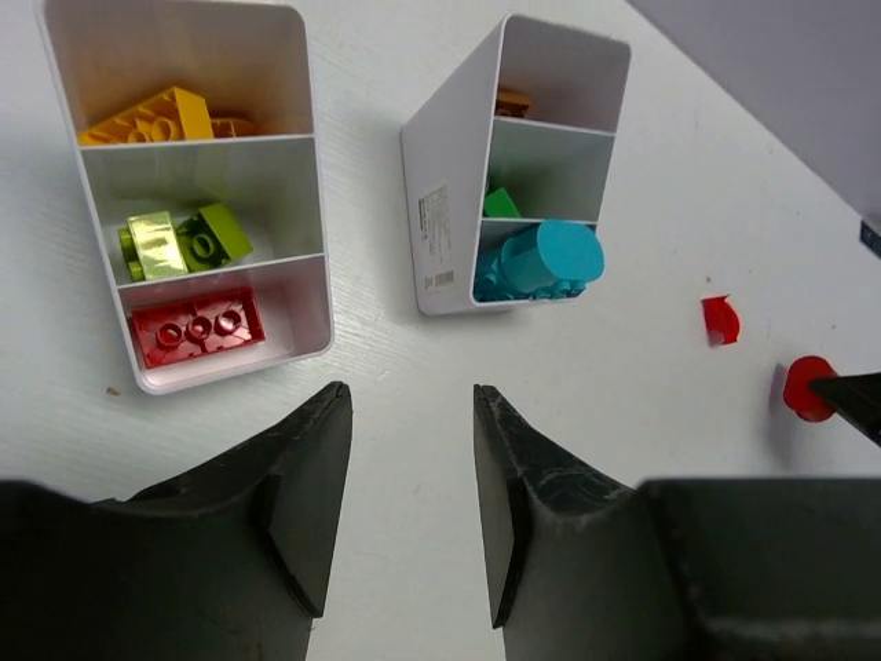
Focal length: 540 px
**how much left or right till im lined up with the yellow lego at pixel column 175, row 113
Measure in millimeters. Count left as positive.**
117

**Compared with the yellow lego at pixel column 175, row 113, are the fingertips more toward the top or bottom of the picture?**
bottom

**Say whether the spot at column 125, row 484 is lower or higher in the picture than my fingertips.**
lower

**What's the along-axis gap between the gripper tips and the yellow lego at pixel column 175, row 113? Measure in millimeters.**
160

